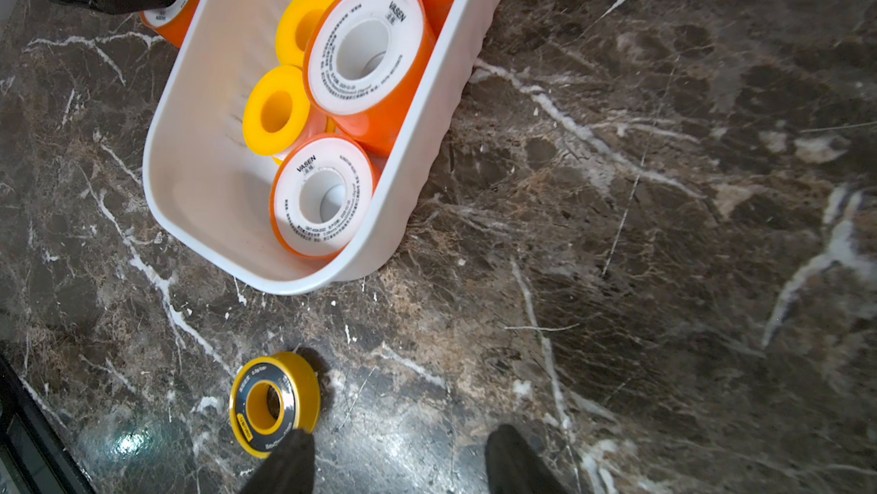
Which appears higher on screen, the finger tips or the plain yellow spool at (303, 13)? The plain yellow spool at (303, 13)
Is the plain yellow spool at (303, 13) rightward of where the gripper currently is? No
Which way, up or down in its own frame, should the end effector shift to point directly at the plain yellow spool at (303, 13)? Up
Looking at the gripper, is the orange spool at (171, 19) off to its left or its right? Left
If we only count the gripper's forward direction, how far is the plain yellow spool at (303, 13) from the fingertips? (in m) Approximately 0.201 m
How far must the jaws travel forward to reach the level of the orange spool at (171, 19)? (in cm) Approximately 26.3 cm
